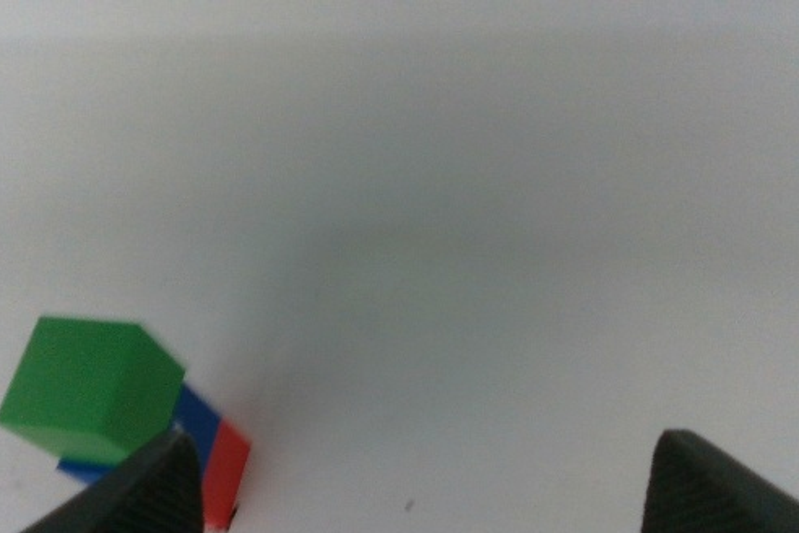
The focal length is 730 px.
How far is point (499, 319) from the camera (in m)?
0.47
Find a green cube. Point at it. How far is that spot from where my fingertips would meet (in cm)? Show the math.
Where the fingertips would meet: at (424, 486), depth ≈ 11.9 cm
Green cube: at (96, 382), depth ≈ 29.6 cm
Ahead = object depth - fingertip depth = 29.6 - 11.9 = 17.7 cm
Right of the fingertips ≈ -12.2 cm
Down from the fingertips ≈ 0.5 cm
Total distance = sqrt(ahead^2 + right^2 + down^2) = sqrt(17.7^2 + (-12.2)^2 + 0.5^2) = 21.5 cm
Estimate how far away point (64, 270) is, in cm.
53.8
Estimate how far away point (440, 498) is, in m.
0.42
